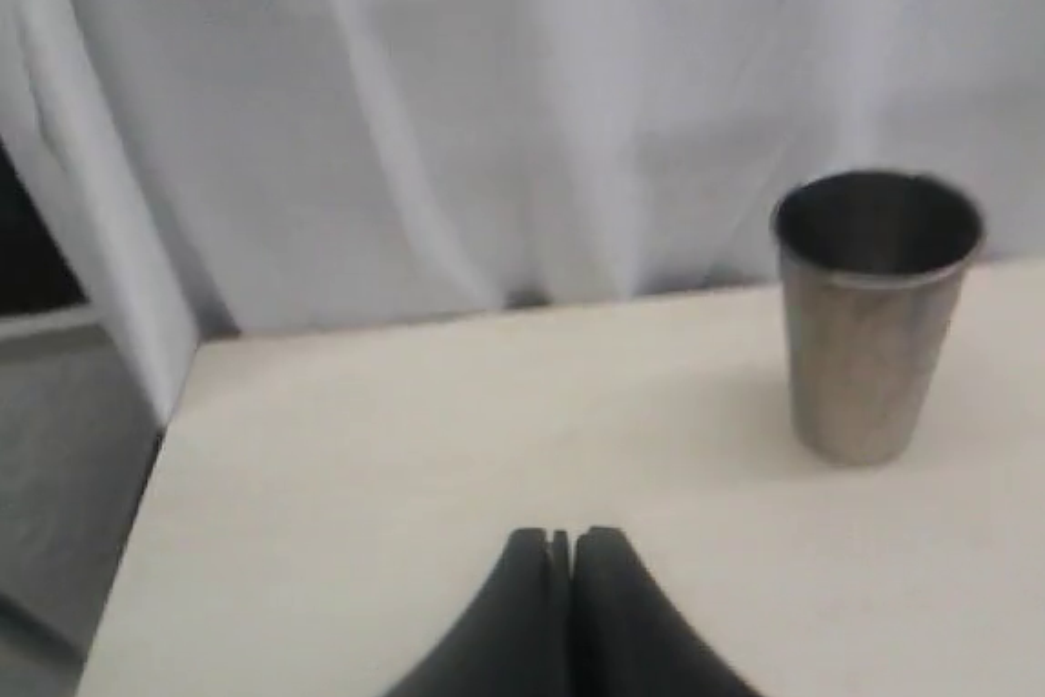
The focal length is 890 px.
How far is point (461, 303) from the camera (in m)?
0.602
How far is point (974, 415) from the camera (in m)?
0.496
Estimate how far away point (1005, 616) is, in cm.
41.0
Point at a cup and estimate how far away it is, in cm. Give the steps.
Position in the image: (880, 244)
Edges: (872, 171), (902, 451)
Size in pixels = √((902 − 872)² + (451 − 171)²) = 282 px
Physical size ≈ 14.7 cm
Distance from the camera = focal length × physical size / size in pixels = 890 × 14.7 / 282 = 46.4 cm
